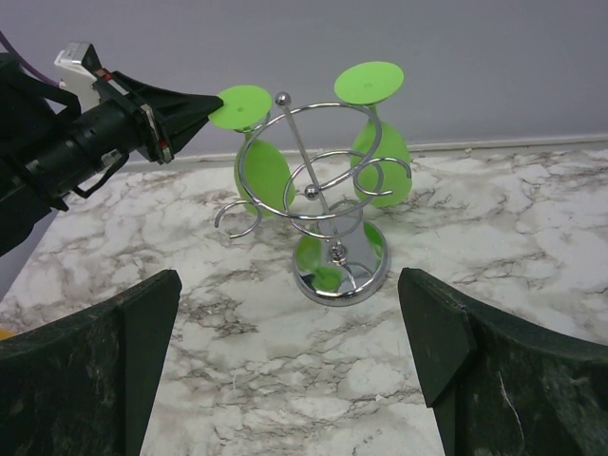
In this image, the depth of the spot at (x=304, y=317) is roughly 20.9 inches.
Given the spot at (x=106, y=426) and the spot at (x=556, y=307), the farther one from the lens is the spot at (x=556, y=307).
The image puts the spot at (x=332, y=68) at a depth of 22.8 inches.
The spot at (x=369, y=371) sits 18.4 inches from the camera.
Depth-wise, the spot at (x=249, y=246) exceeds the spot at (x=294, y=349) by 4.7 inches.
Between the spot at (x=556, y=307) and the spot at (x=106, y=426), the distance is 20.0 inches.
